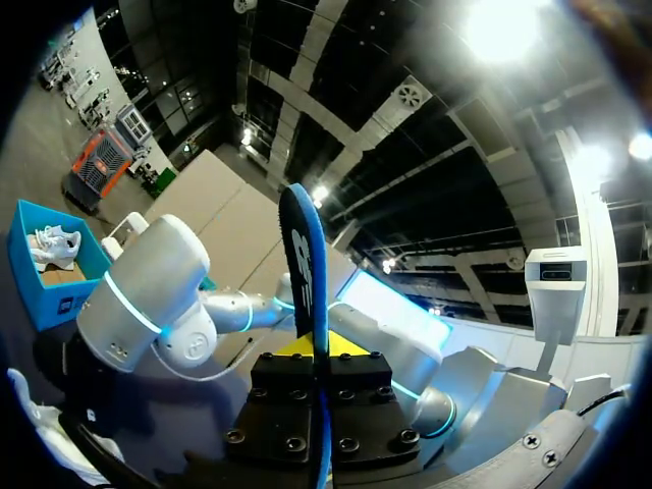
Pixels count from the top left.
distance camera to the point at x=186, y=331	0.21 m
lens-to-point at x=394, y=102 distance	4.06 m
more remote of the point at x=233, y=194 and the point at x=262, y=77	the point at x=262, y=77
